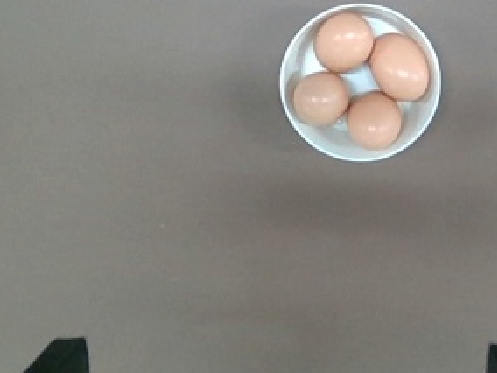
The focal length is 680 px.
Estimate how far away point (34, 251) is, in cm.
59.2
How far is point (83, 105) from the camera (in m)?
0.563
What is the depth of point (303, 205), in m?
0.576
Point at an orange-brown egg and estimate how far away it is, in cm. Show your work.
Pixel: (375, 118)
Edges: (354, 141), (394, 101)
Apparent size = √((394 - 354)² + (141 - 101)²) = 57 px
True size ≈ 4.2 cm
Distance from the camera = focal length × true size / apparent size = 680 × 4.2 / 57 = 50.1 cm
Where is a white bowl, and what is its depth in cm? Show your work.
Pixel: (331, 142)
Edges: (280, 83), (440, 83)
Apparent size = 440 - 280 = 160 px
True size ≈ 12.1 cm
Distance from the camera = focal length × true size / apparent size = 680 × 12.1 / 160 = 51.4 cm
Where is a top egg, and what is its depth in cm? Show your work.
Pixel: (343, 39)
Edges: (322, 63), (365, 20)
Apparent size = √((365 - 322)² + (63 - 20)²) = 61 px
True size ≈ 4.5 cm
Distance from the camera = focal length × true size / apparent size = 680 × 4.5 / 61 = 50.2 cm
